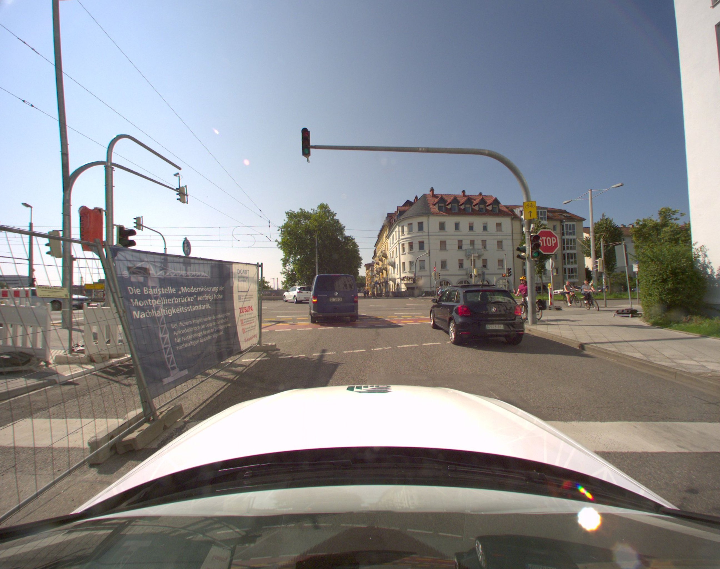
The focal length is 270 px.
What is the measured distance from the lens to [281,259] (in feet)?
164

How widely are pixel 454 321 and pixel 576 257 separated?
194ft

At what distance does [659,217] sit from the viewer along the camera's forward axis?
18061mm

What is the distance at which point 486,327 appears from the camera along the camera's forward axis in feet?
19.0

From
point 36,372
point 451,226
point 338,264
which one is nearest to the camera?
point 36,372

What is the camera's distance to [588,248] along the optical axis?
32058 millimetres

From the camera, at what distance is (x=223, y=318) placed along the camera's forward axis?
15.7 feet

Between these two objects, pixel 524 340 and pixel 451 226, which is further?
pixel 451 226

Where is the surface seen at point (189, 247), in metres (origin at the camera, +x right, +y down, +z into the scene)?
(-6.24, -1.22, 9.56)

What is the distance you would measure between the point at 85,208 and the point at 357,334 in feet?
22.9

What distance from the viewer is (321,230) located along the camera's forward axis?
43.5 meters

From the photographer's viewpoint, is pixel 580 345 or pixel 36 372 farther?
pixel 580 345

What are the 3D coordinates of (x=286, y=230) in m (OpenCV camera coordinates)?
(-12.47, -8.16, 42.61)

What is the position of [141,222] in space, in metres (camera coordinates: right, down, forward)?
(-15.70, -4.21, 18.92)

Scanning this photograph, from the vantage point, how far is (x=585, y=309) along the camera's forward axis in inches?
596

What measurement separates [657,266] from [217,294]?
40.9 feet

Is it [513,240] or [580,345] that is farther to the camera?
[513,240]

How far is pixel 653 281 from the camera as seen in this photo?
8715 mm

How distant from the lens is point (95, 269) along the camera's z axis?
2.55m

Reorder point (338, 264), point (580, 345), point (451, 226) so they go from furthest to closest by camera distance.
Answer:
1. point (451, 226)
2. point (338, 264)
3. point (580, 345)

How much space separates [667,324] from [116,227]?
1495 centimetres

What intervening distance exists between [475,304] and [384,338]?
257cm

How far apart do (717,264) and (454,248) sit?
40.9 meters
